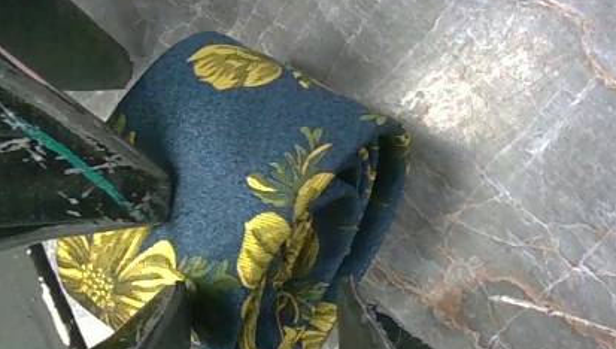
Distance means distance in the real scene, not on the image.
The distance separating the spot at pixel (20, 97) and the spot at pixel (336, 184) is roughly seven centimetres.
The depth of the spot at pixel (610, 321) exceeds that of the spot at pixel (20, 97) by four centimetres.
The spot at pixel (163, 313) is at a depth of twelve centimetres.
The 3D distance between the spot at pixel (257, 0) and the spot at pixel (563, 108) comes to ten centimetres.
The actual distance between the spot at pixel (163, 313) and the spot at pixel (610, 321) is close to twelve centimetres.
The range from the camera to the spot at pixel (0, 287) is twenty-six centimetres.
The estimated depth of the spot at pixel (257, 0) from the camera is twenty-one centimetres.
